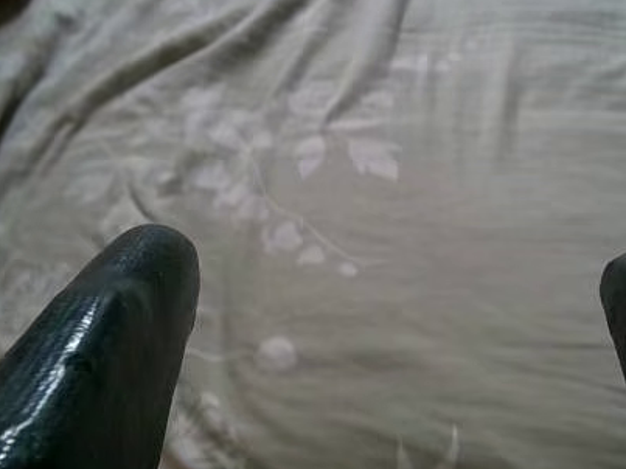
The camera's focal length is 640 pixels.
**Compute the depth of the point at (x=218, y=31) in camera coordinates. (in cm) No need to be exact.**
49 cm from the camera.

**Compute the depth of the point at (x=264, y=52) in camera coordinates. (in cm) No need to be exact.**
47 cm from the camera.

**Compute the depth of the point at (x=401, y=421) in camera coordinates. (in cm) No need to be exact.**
30 cm from the camera.

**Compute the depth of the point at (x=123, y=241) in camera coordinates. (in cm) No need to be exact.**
10 cm from the camera.

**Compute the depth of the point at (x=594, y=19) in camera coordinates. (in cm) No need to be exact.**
45 cm from the camera.

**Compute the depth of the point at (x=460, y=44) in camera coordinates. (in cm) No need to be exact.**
45 cm from the camera.

